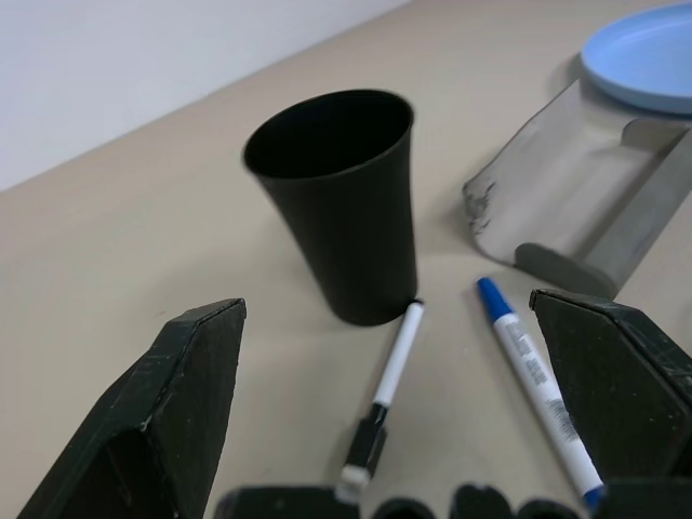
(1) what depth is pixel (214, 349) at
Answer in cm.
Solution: Close to 8.3 centimetres.
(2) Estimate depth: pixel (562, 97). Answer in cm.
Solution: Looks like 27.0 centimetres.
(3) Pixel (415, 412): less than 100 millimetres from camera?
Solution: nope
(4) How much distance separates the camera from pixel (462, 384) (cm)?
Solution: Roughly 19.8 centimetres.
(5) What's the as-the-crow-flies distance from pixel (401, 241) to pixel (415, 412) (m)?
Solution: Close to 0.078 metres.
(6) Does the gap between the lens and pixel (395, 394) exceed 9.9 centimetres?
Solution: yep
